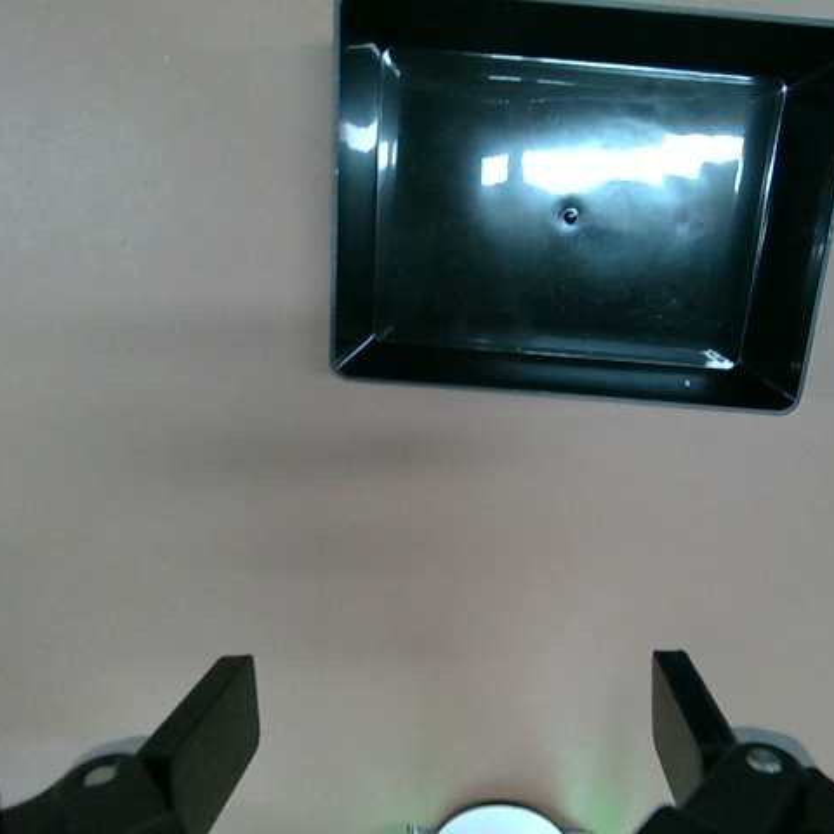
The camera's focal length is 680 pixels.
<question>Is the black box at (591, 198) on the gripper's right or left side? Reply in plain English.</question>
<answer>The lateral correction needed for the black box at (591, 198) is to the right.</answer>
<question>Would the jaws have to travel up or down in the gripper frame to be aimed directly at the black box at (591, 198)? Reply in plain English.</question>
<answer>To aim directly at the black box at (591, 198), the end effector must shift, in its own frame, up.</answer>
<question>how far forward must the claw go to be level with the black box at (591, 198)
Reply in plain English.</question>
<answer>Measured along the approach axis, the fingertips are short of the black box at (591, 198) by 37.6 cm.</answer>
